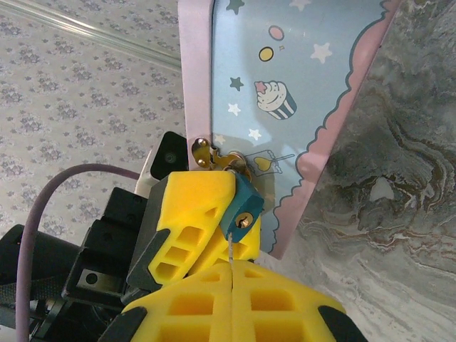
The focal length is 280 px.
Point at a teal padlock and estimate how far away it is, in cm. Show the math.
Position in the image: (242, 203)
Edge pixels: (228, 205), (259, 214)
Span in pixels = √((259 − 228)² + (214 − 205)²) = 32 px
True span ≈ 1.6 cm
Depth = focal length × true span ÷ span in pixels = 280 × 1.6 ÷ 32 = 14.0 cm
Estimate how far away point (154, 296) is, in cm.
6.9
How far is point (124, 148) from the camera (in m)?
0.740
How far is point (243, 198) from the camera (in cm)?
12.9
